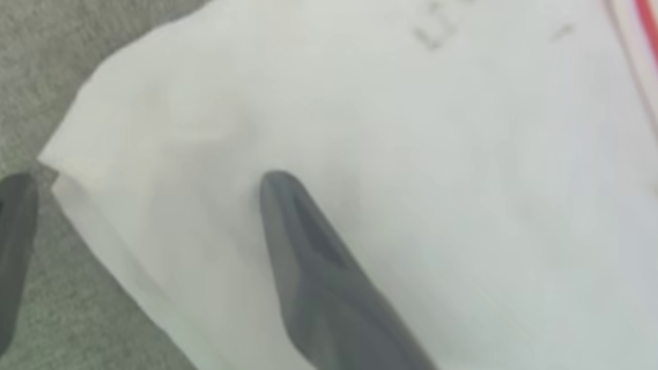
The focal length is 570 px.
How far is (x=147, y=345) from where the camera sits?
103mm

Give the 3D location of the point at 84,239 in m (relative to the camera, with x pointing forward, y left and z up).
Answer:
(0.099, 0.045, -0.011)

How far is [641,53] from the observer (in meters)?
0.131

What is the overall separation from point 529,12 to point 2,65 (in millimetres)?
106

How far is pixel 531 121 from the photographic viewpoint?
0.409 ft

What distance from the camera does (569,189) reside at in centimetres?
12.5

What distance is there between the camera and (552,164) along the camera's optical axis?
0.124 meters

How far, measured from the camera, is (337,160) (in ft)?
0.372

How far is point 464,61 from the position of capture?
0.399ft

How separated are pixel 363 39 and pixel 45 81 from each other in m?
0.063

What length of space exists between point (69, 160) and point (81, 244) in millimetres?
16

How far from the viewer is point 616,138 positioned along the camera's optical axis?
0.129 m

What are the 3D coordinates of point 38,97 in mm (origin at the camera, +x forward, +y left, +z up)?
(98, 55, 17)

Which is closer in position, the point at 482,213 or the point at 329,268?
the point at 329,268

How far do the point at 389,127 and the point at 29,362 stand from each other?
8.2 centimetres

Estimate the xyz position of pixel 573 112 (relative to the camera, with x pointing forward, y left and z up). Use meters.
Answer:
(0.127, -0.047, 0.015)

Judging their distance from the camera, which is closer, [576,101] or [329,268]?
[329,268]

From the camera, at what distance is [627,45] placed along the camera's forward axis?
130 mm

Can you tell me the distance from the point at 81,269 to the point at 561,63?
103mm

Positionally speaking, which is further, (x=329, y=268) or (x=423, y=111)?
(x=423, y=111)

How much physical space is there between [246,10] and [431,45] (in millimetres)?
37
